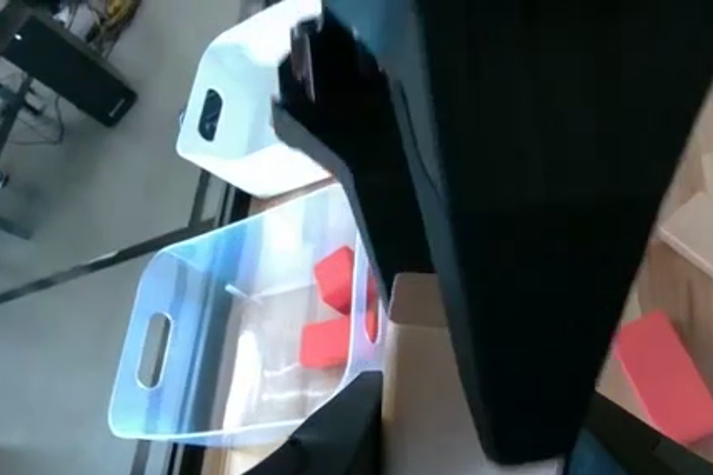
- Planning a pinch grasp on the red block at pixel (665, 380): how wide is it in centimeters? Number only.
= 2.8
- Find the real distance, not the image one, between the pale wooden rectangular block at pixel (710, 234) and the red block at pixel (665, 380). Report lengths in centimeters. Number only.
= 7.9
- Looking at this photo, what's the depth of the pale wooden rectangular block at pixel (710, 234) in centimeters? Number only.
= 26.8
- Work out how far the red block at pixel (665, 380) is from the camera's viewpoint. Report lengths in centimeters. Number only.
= 25.0
